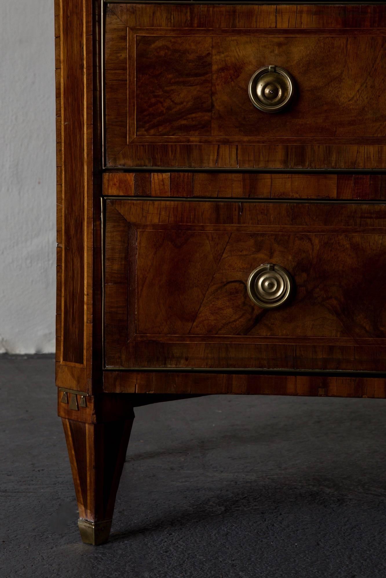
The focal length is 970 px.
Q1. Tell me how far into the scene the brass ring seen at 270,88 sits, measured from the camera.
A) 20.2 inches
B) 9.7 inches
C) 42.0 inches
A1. C) 42.0 inches

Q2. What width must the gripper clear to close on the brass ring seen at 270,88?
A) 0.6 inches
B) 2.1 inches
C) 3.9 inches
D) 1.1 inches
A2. B) 2.1 inches

